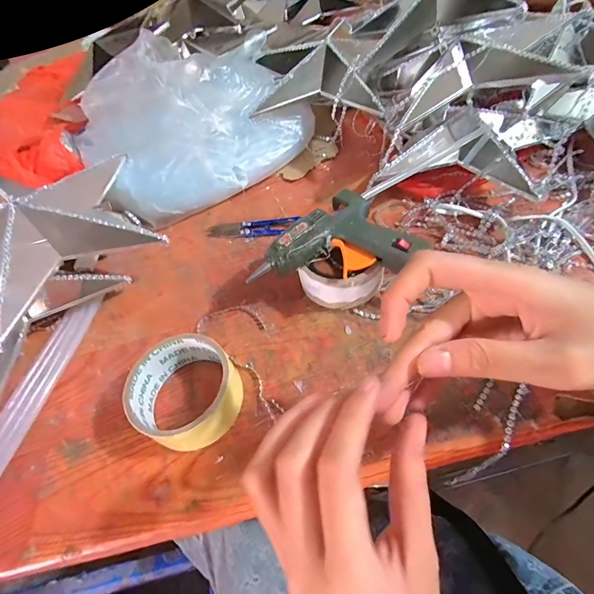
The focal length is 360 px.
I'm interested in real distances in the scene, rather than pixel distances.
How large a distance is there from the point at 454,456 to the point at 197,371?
22.6 cm

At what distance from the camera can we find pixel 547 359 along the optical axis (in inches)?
5.71

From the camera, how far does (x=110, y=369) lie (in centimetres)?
34.8

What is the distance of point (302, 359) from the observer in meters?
0.324

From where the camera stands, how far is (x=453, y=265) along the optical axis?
158 millimetres

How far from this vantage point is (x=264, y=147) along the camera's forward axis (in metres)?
0.458

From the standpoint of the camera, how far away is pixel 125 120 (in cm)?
49.1

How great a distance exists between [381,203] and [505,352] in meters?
0.312

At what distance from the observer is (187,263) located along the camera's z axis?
16.48 inches

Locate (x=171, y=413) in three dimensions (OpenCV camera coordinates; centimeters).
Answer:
(-11.0, 10.2, 31.3)

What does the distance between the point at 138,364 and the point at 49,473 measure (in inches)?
4.60

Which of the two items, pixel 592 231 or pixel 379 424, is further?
pixel 592 231

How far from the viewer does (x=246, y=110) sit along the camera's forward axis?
44.7cm

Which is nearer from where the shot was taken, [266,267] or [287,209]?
[266,267]

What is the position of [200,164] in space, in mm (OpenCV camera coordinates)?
(-118, -163, 437)

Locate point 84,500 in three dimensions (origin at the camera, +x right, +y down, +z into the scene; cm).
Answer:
(-16.7, 16.0, 28.0)

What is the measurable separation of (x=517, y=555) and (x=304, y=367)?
0.285 m

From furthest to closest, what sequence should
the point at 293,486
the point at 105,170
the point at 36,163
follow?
the point at 36,163 → the point at 105,170 → the point at 293,486

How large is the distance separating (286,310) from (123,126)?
1.197 ft

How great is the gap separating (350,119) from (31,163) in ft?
1.610

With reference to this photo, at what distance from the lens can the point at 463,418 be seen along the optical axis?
0.270 m

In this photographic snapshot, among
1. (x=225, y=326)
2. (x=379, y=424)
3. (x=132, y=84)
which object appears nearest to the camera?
(x=379, y=424)
